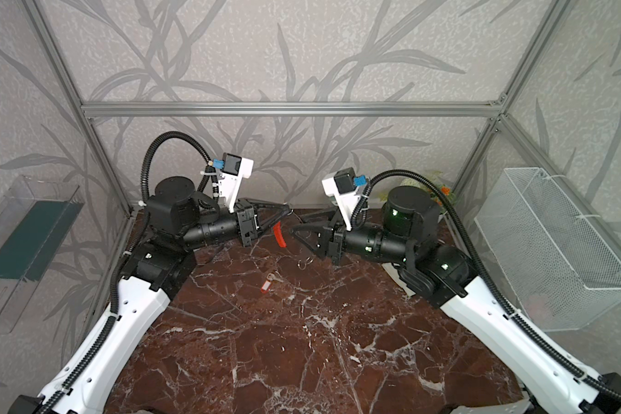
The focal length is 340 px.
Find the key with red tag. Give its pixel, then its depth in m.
(270, 278), 1.050 m
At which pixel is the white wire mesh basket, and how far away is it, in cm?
(568, 285), 63.1 cm
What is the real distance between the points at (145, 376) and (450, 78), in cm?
114.0
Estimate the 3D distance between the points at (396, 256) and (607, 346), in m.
0.554
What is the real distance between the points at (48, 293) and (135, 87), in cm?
59.5
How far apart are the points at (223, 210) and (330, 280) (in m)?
0.578
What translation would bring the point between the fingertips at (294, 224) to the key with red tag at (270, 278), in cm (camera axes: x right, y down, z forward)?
-4.6, 14.9, 44.2
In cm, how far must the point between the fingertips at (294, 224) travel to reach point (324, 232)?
8.0
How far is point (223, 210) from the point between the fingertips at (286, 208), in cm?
11.5
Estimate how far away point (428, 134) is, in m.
1.070
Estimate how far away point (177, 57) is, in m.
0.882
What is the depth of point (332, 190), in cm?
52.7
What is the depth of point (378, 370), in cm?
87.0
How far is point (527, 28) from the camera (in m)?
0.833
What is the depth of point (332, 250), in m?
0.538
